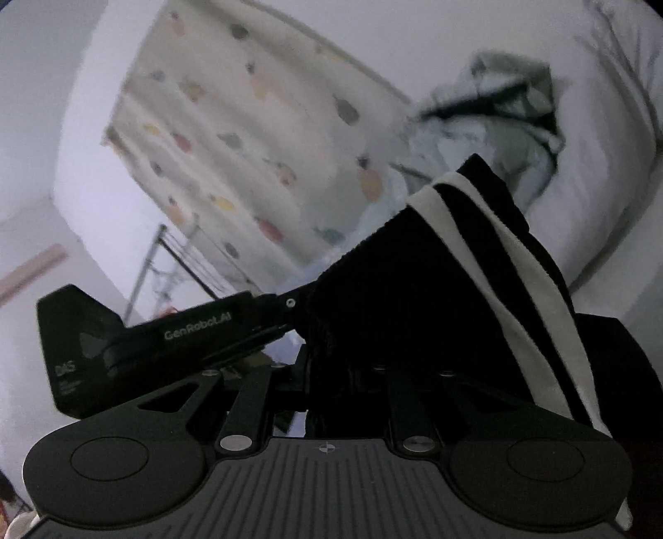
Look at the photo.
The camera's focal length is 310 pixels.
Taking 200 cm as the threshold, is the spot at <163, 149> beyond it from the camera? (Y/N) -> N
What is the depth value of the spot at <209, 125>? [cm] Number only. -> 111.8
Determine the additional camera distance of the spot at <221, 93> over the spot at <471, 64>. [cm] Number only. -> 62.9
Which one is more distant from the lens: the spot at <276, 370> or the spot at <408, 444>? -> spot at <276, 370>
Can you estimate how far the spot at <413, 400> is from the spot at <209, 125>? [cm] Number only. -> 133.4
Let me know the depth of the spot at <413, 400>. [cm] Number only. -> 7.2
If you measured straight from the spot at <408, 444> to the spot at <471, 64> with a ruler, what would you get? [cm] Number only. -> 58.7
